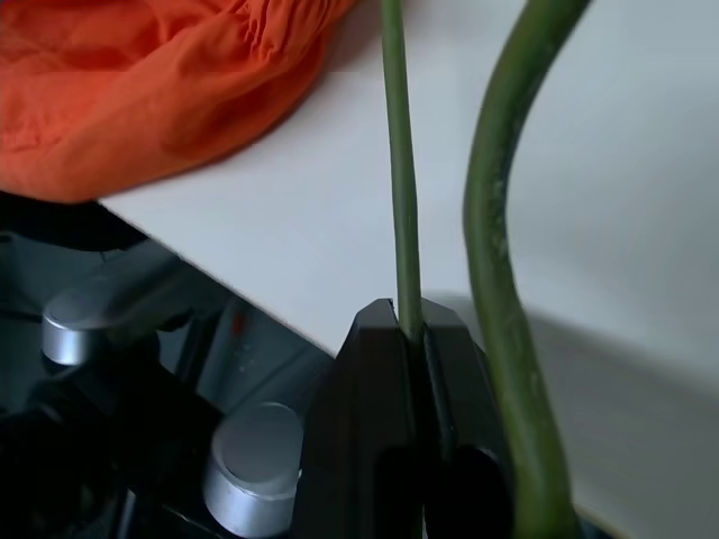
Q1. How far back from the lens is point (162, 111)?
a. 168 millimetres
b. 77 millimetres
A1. a.

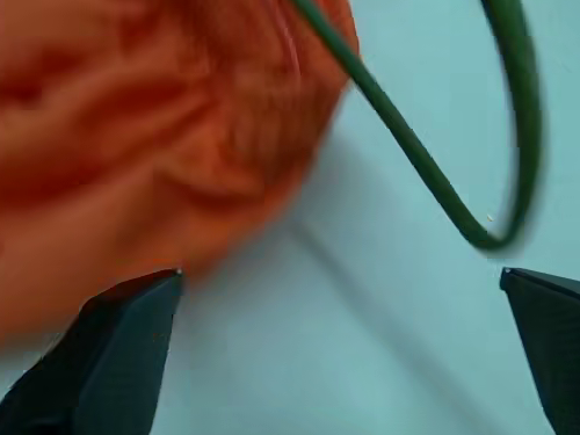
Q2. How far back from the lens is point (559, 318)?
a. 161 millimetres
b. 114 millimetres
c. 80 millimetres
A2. c.

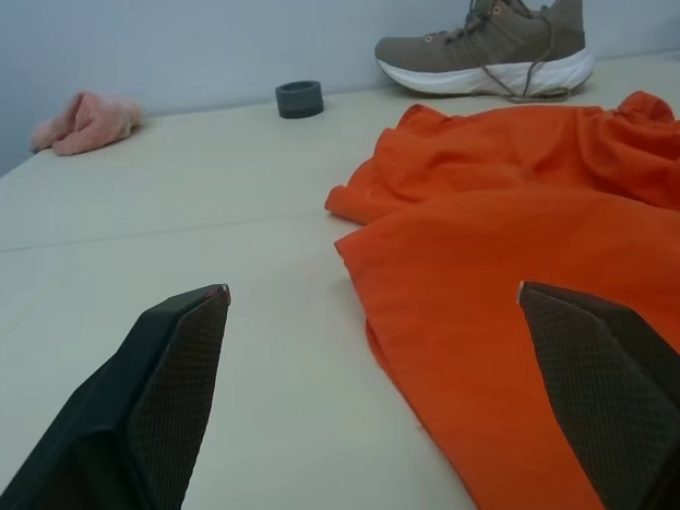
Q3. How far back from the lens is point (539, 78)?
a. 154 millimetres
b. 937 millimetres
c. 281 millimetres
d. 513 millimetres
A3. d.

